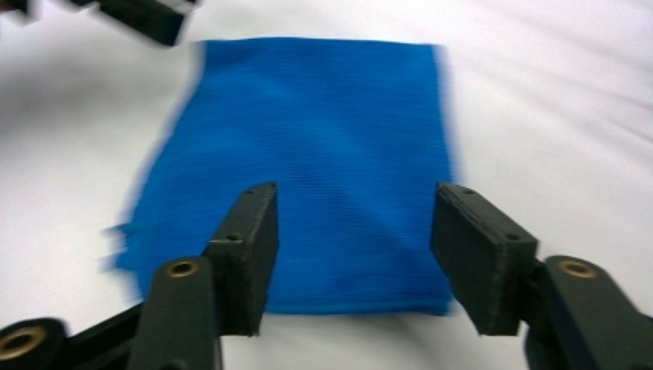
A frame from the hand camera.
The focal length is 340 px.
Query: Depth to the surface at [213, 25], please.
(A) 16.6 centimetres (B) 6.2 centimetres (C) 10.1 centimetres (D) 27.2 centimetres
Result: (D) 27.2 centimetres
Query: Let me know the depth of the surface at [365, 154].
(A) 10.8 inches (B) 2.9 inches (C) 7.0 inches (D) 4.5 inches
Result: (C) 7.0 inches
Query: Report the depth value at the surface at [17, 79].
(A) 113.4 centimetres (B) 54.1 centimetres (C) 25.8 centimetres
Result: (C) 25.8 centimetres
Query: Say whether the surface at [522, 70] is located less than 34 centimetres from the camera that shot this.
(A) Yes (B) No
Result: (A) Yes
